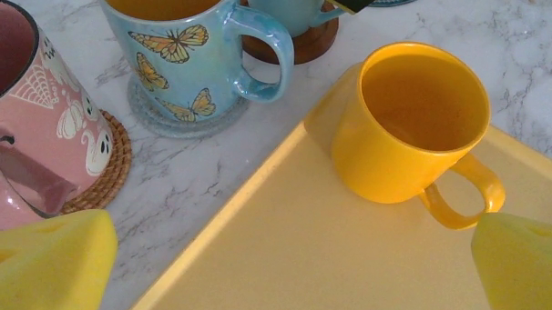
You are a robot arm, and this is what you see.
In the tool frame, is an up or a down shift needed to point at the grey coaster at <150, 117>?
The gripper should go down.
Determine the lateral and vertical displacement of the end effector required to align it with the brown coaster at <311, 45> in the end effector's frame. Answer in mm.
Shift 14 mm right and 35 mm down.
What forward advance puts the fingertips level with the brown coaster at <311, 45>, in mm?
Roughly 272 mm.
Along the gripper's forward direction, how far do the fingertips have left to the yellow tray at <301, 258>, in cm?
Approx. 10.1 cm.
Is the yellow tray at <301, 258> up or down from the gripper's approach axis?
It's down.
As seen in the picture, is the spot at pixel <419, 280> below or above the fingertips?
The spot at pixel <419, 280> appears below the fingertips in the picture.
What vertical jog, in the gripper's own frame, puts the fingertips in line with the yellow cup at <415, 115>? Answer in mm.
You'd move 60 mm down.
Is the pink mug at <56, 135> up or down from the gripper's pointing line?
Move down.
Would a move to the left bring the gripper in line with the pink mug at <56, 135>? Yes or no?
Yes.
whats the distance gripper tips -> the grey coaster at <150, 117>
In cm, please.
Distance is 23.6 cm.
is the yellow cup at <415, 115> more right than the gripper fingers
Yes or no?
Yes.
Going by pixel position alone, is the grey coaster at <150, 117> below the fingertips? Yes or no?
No.
